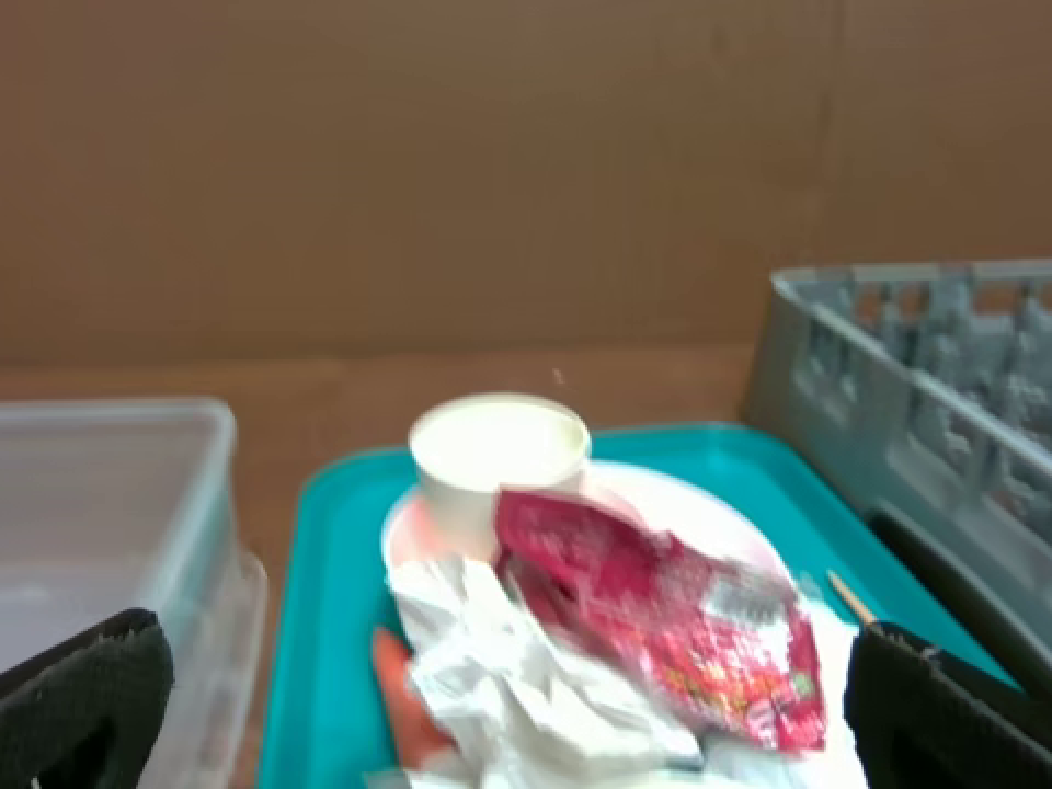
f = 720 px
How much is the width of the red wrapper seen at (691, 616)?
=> 5.2 cm
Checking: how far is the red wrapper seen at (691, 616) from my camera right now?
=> 26.4 cm
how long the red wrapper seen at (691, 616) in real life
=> 12.3 cm
